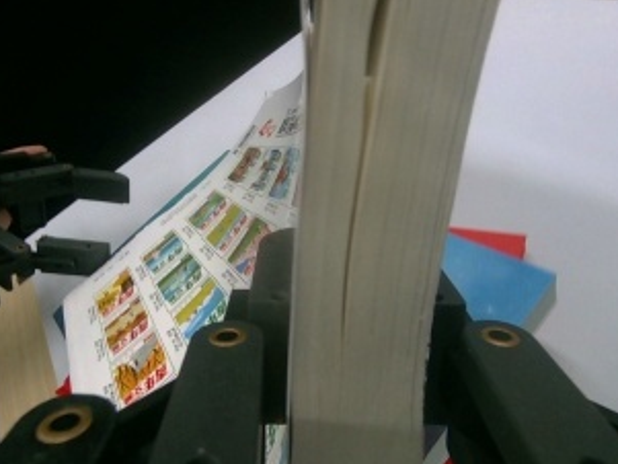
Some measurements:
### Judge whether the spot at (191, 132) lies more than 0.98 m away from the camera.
No

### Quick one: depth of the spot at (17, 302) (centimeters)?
41.1 cm

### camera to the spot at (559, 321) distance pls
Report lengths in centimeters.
20.6 cm

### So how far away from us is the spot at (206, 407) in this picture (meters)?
0.057 m

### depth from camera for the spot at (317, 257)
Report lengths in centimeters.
6.1 cm

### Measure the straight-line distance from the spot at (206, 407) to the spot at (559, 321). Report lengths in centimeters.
19.7 cm

